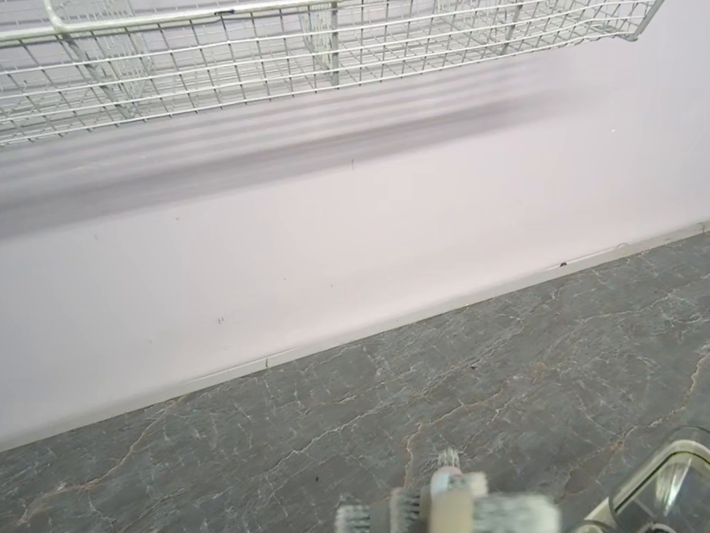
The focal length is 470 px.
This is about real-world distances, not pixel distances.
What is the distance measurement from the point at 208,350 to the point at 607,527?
15.89 inches

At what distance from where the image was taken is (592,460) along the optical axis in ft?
1.096

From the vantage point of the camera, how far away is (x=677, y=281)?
0.470m

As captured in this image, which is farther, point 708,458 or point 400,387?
point 400,387

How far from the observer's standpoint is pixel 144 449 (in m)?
0.437

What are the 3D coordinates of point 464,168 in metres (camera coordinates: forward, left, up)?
(0.477, -0.116, 0.094)

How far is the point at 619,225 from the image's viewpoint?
1.795 ft

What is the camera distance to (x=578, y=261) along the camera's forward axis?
554mm

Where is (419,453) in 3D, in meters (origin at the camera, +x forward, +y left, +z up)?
(0.373, -0.054, -0.141)

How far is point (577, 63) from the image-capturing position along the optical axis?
44.8 cm

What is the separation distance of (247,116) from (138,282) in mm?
172

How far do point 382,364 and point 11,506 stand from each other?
1.004 ft

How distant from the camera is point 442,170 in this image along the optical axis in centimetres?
47.2

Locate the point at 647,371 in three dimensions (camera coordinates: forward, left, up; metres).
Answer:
(0.386, -0.265, -0.089)

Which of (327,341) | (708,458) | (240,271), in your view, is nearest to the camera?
(708,458)

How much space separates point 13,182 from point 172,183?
0.106 metres

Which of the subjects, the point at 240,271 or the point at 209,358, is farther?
the point at 209,358

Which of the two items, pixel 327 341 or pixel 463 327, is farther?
pixel 327 341

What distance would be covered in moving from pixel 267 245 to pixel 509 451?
280 millimetres

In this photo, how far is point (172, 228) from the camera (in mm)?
450

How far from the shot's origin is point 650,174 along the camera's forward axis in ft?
1.716

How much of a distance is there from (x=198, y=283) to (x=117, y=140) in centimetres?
13.1

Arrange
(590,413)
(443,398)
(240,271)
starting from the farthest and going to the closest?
1. (240,271)
2. (443,398)
3. (590,413)
